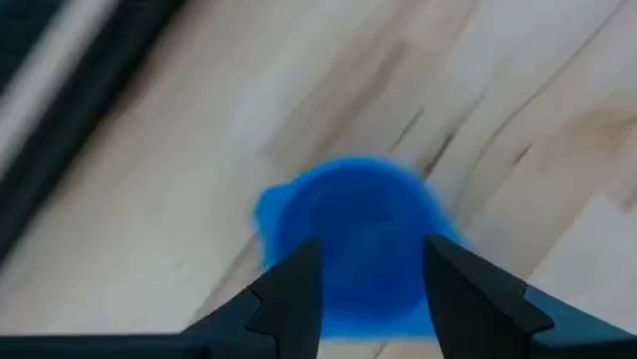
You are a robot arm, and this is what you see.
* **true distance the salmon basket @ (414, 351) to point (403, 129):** salmon basket not found
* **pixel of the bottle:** not in frame
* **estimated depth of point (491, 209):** 0.210 meters
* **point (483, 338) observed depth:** 0.070 meters
